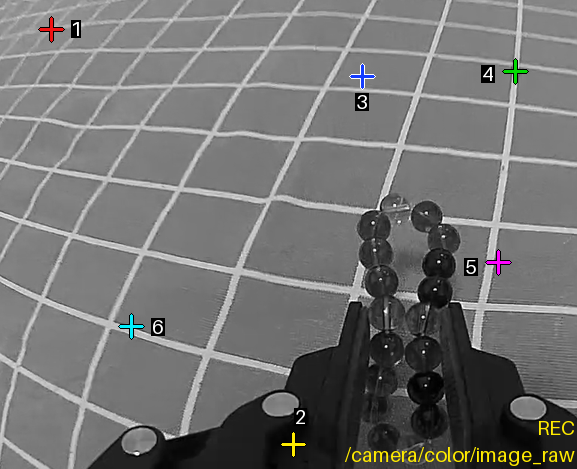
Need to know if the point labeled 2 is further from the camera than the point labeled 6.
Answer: no
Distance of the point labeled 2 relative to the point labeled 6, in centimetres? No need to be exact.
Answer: 13 cm
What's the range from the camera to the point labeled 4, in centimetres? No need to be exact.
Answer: 22 cm
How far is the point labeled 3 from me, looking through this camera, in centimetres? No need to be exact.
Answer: 24 cm
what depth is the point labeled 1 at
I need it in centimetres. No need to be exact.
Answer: 37 cm
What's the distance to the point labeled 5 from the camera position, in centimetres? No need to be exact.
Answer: 17 cm
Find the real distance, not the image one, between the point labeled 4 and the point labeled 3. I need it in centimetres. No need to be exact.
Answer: 9 cm
